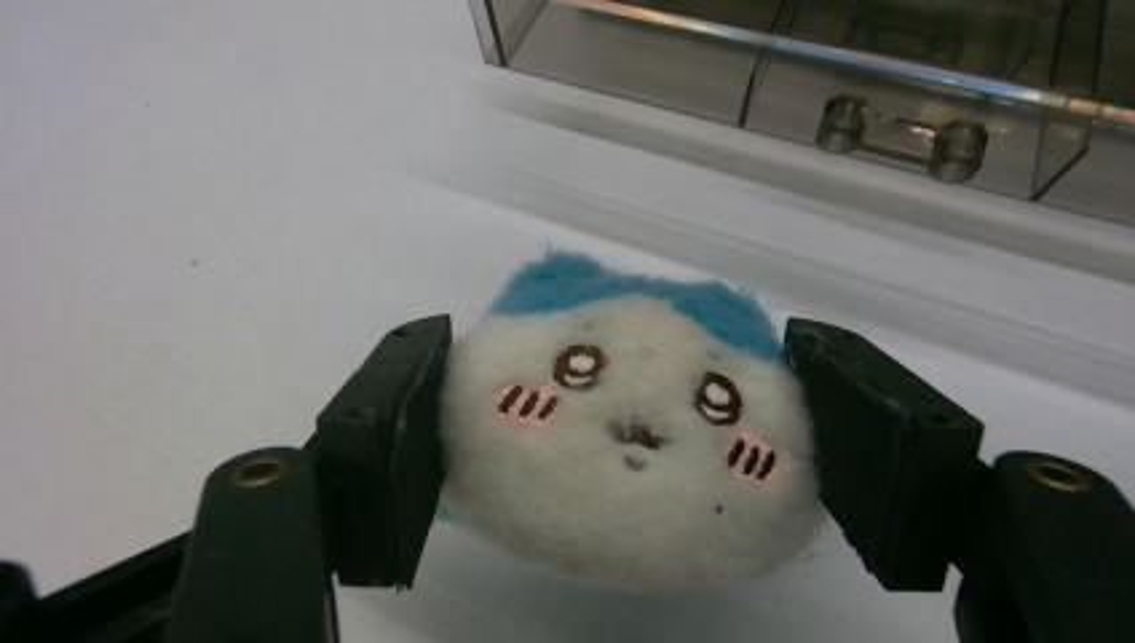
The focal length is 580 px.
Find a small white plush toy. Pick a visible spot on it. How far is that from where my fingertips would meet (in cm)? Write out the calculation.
Where the fingertips would meet: pixel (612, 355), depth: about 11.2 cm
Small white plush toy: pixel (627, 430), depth: about 7.1 cm
Ahead = object depth - fingertip depth = 7.1 - 11.2 = -4.1 cm
Right of the fingertips: about -0.1 cm
Down from the fingertips: about 0.7 cm
Straight-line distance = sqrt(ahead^2 + right^2 + down^2) = sqrt((-4.1)^2 + (-0.1)^2 + 0.7^2) = 4.2 cm
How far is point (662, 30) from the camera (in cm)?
14.1
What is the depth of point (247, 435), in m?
0.155
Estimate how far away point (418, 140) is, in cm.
20.6
